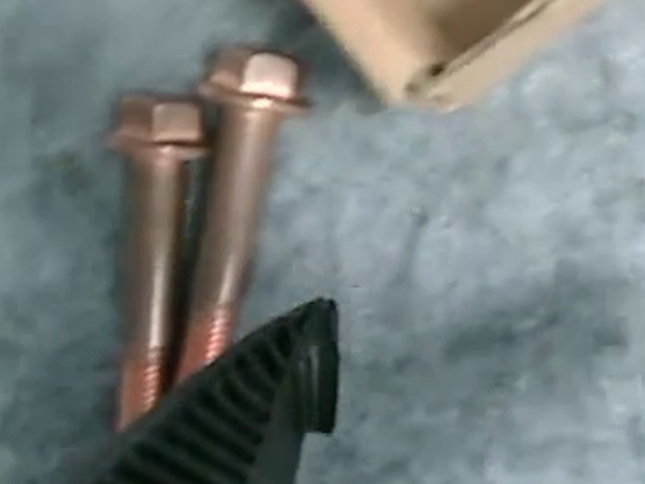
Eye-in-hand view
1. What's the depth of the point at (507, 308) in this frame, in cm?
13.6
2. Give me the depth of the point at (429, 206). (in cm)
13.8
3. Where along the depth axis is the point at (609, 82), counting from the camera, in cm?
12.7
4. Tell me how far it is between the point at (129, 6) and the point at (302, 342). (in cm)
7.6
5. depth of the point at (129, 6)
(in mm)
152
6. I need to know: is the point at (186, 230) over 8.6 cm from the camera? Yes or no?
Yes
